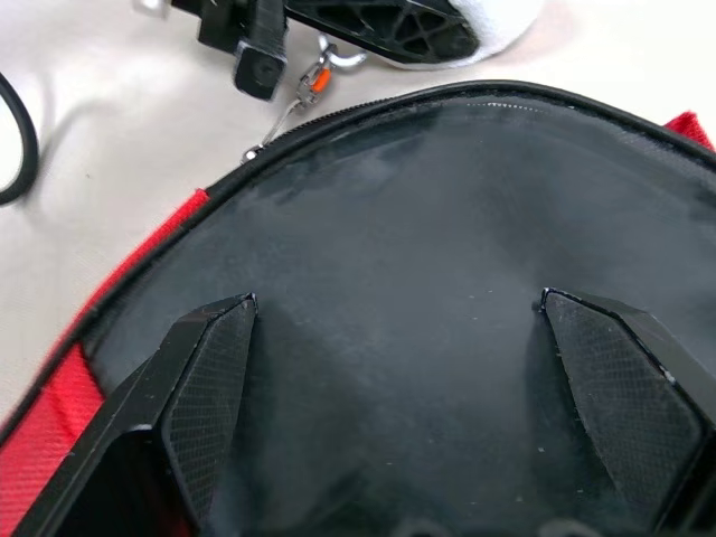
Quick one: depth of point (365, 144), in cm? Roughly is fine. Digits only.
12
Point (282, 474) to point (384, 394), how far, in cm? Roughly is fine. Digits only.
3
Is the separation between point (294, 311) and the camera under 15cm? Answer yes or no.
yes
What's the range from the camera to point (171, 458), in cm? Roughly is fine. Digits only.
6
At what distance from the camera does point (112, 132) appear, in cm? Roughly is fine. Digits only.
16
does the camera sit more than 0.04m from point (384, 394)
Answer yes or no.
yes
